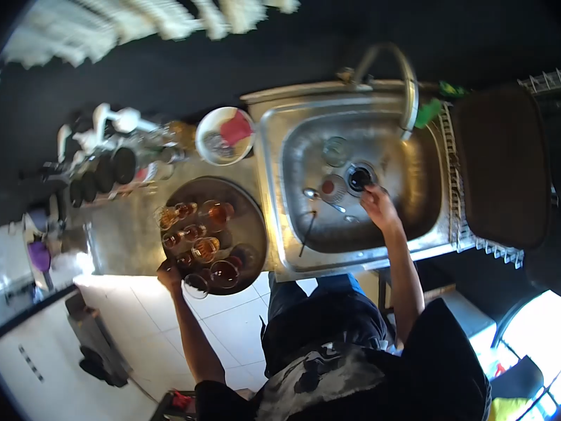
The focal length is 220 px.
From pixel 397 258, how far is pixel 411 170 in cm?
33.9

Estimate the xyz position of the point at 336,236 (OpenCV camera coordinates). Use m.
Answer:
(0.174, 0.082, 0.654)

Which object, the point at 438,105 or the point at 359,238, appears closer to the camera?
the point at 438,105

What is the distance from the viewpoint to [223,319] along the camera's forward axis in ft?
4.874

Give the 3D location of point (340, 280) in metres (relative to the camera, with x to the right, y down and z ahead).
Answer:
(0.180, 0.212, 0.604)

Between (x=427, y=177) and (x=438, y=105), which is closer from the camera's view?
(x=438, y=105)

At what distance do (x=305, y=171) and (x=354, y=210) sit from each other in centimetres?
19.8

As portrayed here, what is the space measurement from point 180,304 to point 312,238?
1.380 feet

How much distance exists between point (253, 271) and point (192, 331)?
9.44 inches

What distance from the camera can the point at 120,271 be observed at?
70.1cm

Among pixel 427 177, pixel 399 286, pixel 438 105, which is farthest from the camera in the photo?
pixel 427 177

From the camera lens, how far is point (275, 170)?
548 millimetres

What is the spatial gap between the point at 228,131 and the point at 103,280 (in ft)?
7.580

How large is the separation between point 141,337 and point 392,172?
279.7 cm

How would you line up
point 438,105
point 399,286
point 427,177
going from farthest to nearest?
point 427,177, point 438,105, point 399,286

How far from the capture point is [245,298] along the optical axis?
146.9 cm

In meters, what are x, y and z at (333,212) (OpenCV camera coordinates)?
(0.169, 0.005, 0.676)

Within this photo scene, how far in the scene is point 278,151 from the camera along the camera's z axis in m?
0.539

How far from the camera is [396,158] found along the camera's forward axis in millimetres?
613

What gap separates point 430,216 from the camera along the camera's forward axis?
0.576m

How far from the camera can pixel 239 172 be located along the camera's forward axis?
568 mm

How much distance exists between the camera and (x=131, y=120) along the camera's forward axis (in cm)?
31.0
